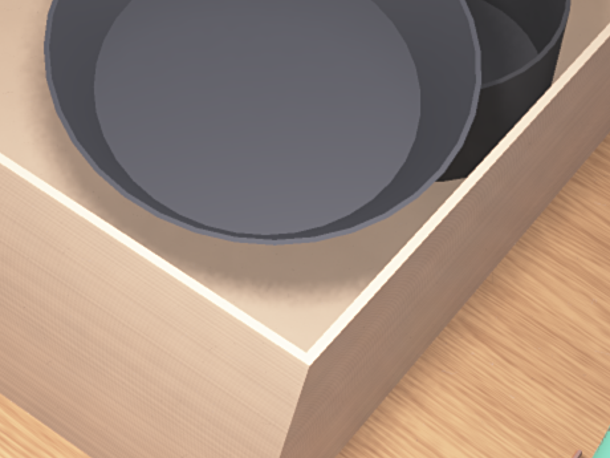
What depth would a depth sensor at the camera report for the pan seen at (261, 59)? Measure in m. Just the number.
0.988
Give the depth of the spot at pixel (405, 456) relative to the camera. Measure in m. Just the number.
0.972
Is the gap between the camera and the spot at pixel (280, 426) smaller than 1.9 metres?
yep
